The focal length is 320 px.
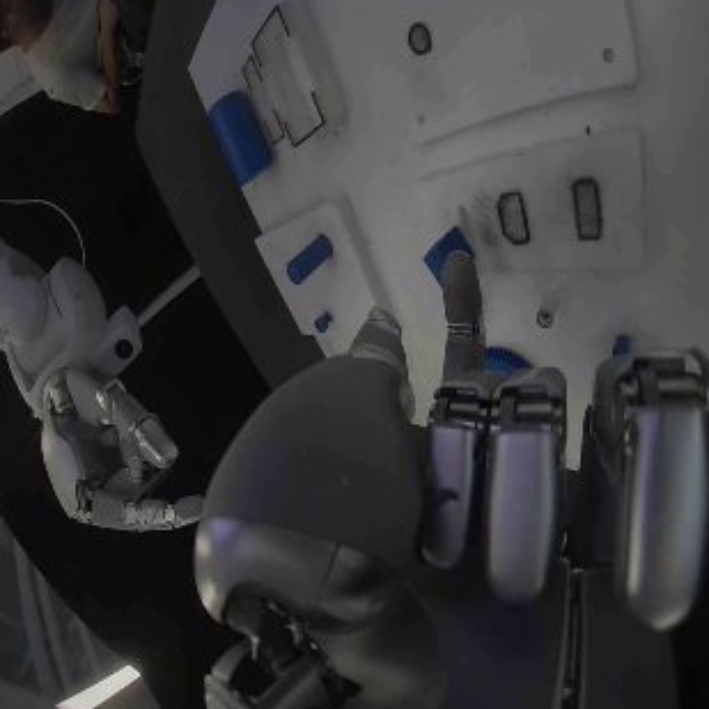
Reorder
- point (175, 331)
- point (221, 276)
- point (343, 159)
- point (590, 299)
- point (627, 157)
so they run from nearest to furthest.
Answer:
point (627, 157) → point (590, 299) → point (343, 159) → point (221, 276) → point (175, 331)

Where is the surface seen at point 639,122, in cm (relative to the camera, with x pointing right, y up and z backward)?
(10.7, 7.3, -7.4)

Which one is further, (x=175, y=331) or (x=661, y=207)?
(x=175, y=331)

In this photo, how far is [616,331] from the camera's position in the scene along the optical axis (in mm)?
126

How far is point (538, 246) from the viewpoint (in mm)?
130

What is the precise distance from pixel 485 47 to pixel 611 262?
0.311 ft

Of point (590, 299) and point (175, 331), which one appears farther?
point (175, 331)

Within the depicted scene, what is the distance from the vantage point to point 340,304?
269 mm

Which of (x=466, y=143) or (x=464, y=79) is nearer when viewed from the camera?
(x=464, y=79)

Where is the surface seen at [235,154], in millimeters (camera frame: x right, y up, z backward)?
(-99, 125, -224)

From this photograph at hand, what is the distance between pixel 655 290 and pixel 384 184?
0.161 m

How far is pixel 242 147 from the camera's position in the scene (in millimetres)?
223

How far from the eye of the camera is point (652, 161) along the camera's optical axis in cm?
7.7

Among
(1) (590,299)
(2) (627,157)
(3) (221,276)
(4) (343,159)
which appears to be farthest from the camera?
(3) (221,276)

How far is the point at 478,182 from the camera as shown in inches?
5.30

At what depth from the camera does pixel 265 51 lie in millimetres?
160

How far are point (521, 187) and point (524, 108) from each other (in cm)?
2.9

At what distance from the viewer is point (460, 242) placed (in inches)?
6.09

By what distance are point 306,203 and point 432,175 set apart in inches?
4.90

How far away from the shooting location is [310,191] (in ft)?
0.772

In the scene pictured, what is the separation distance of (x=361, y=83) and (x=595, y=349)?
0.181 meters

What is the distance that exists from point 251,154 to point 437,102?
16.3cm

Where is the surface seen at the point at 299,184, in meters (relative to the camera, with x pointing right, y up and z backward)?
(-0.047, 0.109, -0.239)
